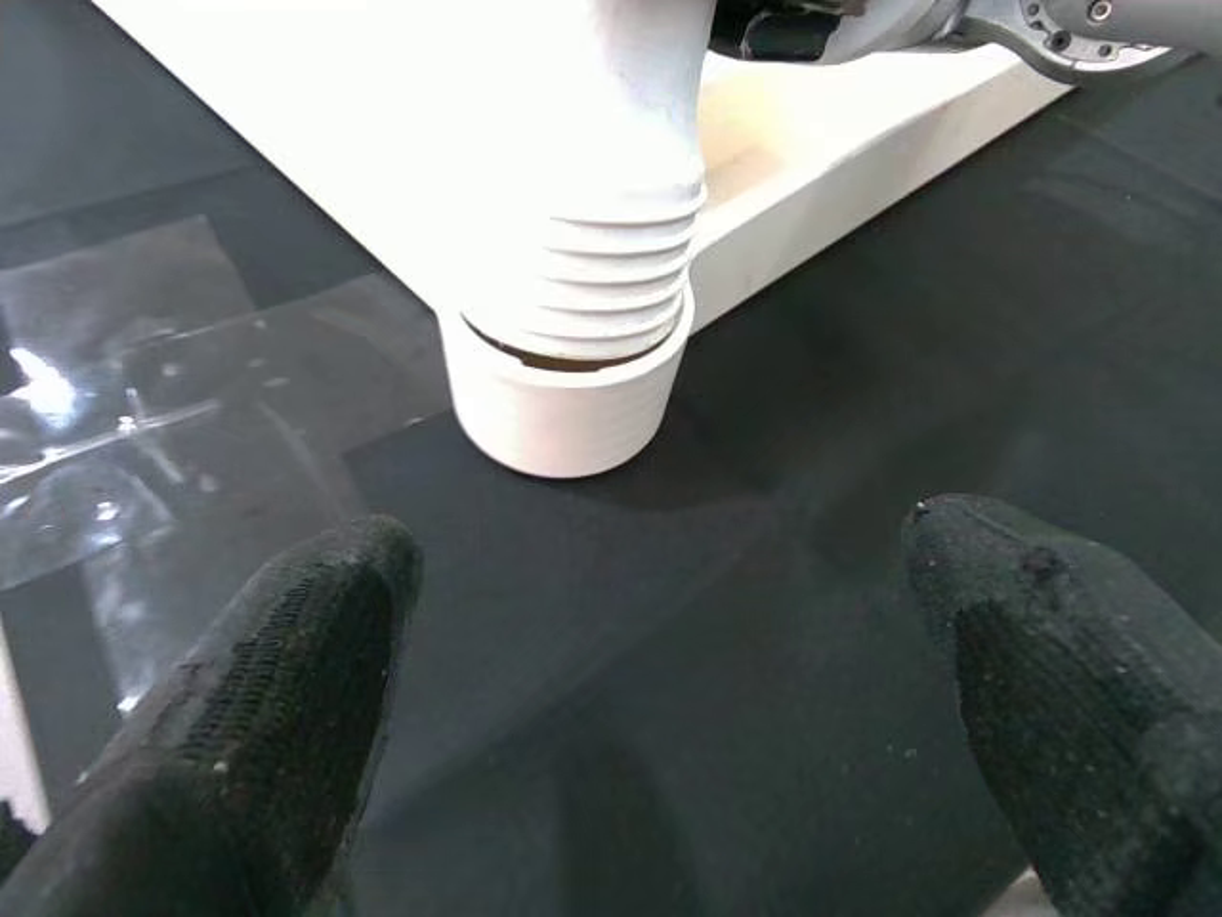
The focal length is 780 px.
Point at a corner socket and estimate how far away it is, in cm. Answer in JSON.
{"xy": [568, 404], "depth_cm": 17.7}
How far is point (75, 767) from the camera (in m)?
0.154
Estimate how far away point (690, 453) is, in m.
0.220
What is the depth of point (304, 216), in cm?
26.1
